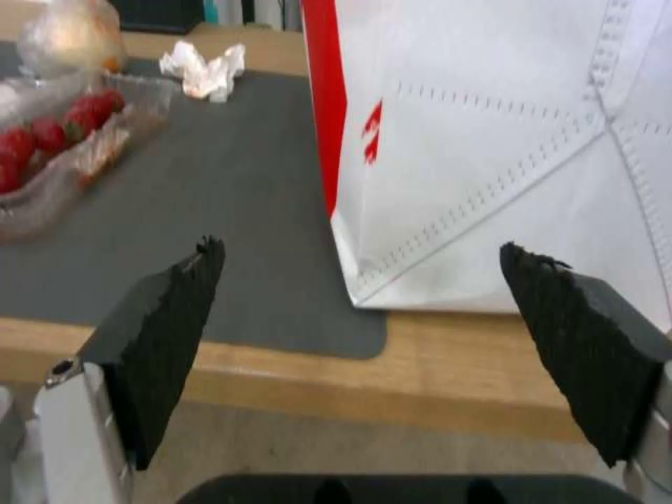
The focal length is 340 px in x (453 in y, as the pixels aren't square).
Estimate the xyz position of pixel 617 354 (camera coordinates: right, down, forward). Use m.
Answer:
(0.066, 0.018, 0.080)

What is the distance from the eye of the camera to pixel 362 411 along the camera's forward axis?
184 mm

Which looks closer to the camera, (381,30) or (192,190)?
(381,30)

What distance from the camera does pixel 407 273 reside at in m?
0.192

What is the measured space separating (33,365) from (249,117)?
28.1 centimetres

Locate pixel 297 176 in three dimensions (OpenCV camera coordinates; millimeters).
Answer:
(-37, -54, 321)

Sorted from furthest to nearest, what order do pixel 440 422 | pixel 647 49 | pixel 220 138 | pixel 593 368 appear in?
1. pixel 220 138
2. pixel 440 422
3. pixel 647 49
4. pixel 593 368

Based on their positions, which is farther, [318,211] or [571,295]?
[318,211]

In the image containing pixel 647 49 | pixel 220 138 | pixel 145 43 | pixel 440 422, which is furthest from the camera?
pixel 145 43

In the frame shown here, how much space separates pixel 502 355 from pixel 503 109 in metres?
0.107

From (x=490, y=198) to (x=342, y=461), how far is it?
84.3 centimetres

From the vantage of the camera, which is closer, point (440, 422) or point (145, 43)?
point (440, 422)

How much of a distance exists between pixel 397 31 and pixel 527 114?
0.064 m

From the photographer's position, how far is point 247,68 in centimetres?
51.5

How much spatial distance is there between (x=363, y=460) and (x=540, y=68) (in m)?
0.890

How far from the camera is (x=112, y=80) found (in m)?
0.378

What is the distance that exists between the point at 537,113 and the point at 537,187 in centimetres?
2.8

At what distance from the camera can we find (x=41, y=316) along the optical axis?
0.193 meters

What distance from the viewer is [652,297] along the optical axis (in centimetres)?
19.1

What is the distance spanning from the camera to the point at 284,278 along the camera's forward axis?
9.04 inches

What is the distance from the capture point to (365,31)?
0.150 metres

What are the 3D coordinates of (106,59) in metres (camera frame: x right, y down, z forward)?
(-0.287, -0.181, 0.421)

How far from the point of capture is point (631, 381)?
7.6 centimetres
